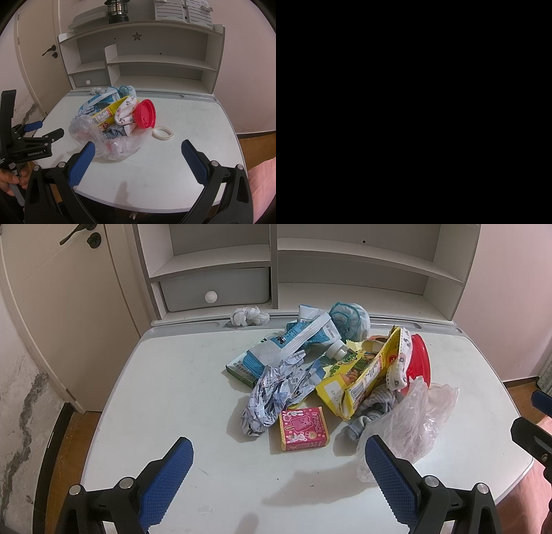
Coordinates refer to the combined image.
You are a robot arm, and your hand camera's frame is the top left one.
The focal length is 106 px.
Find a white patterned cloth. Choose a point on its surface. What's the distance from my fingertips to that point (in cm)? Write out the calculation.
Where the fingertips would meet: pixel (139, 142), depth ≈ 12.9 cm
White patterned cloth: pixel (125, 110), depth ≈ 24.9 cm
Forward = object depth − fingertip depth = 24.9 − 12.9 = 12.0 cm
Right of the fingertips ≈ -2.9 cm
Down from the fingertips ≈ -4.3 cm
Total distance = √(forward² + right² + down²) = √(12.0² + (-2.9)² + (-4.3)²) = 13.1 cm
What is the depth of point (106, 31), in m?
0.41
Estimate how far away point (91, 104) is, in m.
0.32
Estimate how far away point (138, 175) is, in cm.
20.5
